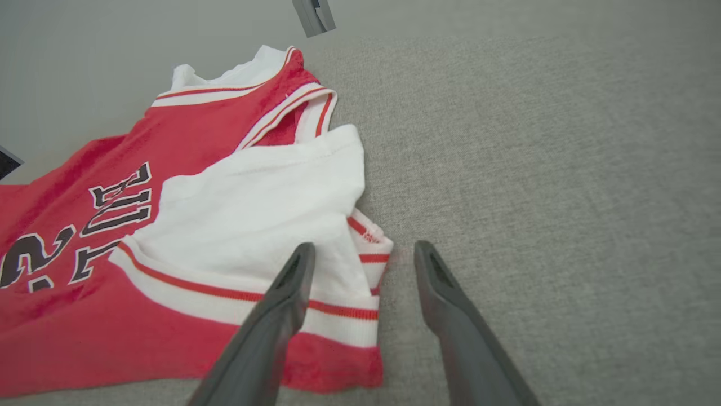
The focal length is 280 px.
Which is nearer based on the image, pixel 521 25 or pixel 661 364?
pixel 661 364

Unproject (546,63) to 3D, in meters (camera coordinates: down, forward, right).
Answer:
(-0.086, 0.169, 0.117)

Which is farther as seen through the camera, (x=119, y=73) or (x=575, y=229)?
(x=119, y=73)

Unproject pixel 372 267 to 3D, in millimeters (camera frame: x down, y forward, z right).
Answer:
(27, 114, 6)

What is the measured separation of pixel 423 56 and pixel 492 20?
7.1 centimetres

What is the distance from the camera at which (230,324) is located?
115mm

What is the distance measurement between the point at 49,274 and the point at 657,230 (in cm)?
32.8

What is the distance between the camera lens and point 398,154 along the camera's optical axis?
152 mm

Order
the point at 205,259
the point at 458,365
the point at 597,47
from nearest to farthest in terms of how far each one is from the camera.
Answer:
1. the point at 458,365
2. the point at 205,259
3. the point at 597,47

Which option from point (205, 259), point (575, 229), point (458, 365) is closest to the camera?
point (458, 365)

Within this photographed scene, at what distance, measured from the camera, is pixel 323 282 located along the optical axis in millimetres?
111

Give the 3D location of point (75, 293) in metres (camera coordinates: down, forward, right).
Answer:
(0.053, 0.155, -0.163)

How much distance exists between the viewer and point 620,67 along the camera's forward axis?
0.15 meters

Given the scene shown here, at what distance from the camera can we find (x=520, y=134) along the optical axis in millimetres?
140

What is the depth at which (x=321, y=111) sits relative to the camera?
190 mm

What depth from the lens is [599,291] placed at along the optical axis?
95 millimetres

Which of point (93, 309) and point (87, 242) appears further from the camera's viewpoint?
point (87, 242)

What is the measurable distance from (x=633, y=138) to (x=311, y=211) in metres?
0.15

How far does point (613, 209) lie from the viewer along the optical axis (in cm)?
10.9

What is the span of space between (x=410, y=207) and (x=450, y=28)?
7.46 inches

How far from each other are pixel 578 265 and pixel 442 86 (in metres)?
0.13

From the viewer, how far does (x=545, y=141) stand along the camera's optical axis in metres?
0.13

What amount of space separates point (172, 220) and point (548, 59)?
0.806ft
